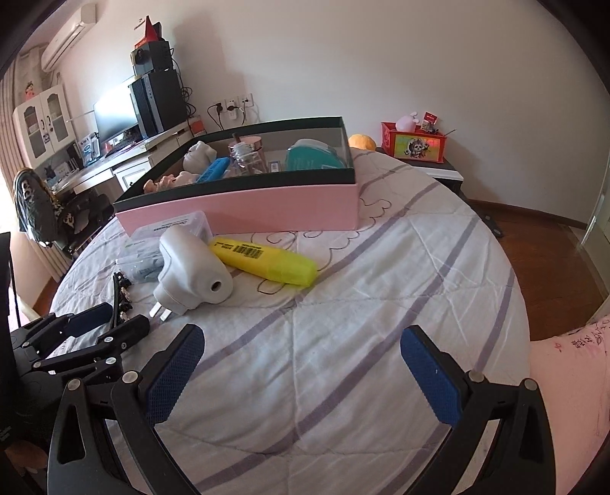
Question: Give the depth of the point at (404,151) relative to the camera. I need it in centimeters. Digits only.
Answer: 101.1

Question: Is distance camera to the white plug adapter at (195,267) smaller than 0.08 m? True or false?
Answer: False

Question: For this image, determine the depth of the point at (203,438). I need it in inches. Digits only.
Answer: 3.6

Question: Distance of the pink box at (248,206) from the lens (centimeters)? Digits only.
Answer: 19.7

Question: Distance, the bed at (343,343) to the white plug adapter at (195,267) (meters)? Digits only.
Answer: 0.103

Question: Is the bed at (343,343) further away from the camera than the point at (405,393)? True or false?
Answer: True

